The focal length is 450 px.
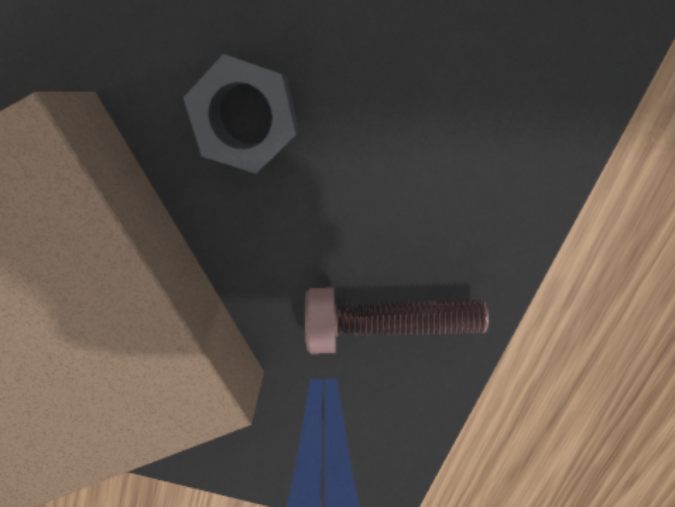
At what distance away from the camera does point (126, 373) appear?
0.617ft

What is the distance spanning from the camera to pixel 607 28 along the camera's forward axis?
187mm

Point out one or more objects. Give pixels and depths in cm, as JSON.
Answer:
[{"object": "box", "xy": [50, 308], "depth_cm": 17.8}, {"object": "nut", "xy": [211, 119], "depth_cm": 18.0}, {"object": "bolt", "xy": [386, 318], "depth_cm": 20.7}]

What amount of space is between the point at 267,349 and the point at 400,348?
0.069 meters

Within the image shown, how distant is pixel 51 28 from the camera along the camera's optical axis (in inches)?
7.25

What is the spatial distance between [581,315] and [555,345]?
2.0 centimetres

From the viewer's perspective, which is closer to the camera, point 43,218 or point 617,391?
point 43,218

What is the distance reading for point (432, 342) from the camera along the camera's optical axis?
0.765ft

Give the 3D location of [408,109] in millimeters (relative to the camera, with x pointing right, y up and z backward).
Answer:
(30, 61, -196)

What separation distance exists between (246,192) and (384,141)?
66mm

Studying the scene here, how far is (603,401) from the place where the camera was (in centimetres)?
24.7

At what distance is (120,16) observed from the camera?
0.183 metres

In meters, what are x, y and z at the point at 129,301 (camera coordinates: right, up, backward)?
(-0.082, -0.019, -0.177)

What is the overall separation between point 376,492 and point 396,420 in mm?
54

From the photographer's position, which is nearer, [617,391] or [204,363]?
[204,363]

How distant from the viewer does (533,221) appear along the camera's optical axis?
21.3cm

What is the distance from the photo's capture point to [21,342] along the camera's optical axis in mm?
183
